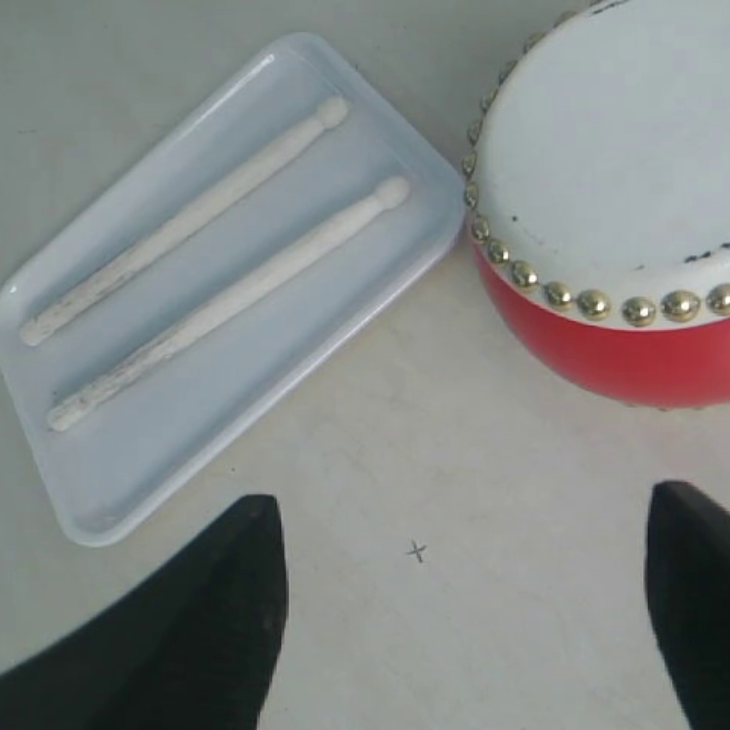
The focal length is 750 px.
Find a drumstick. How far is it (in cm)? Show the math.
Position in the image: (294, 140)
Endpoints: (24, 341), (346, 104)
Apparent size = √((346 − 24)² + (341 − 104)²) = 400 px
Actual size ≈ 22.8 cm
Distance from the camera = focal length × actual size / apparent size = 750 × 22.8 / 400 = 42.8 cm
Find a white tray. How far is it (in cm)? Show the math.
Position in the image: (108, 470)
Endpoints: (29, 438), (396, 114)
Apparent size = √((396 − 29)² + (438 − 114)²) = 490 px
Actual size ≈ 26.0 cm
Distance from the camera = focal length × actual size / apparent size = 750 × 26.0 / 490 = 39.8 cm
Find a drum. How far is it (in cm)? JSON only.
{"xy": [679, 163], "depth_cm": 21.2}
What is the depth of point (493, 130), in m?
0.239
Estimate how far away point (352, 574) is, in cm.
31.6
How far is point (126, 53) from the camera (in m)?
0.499
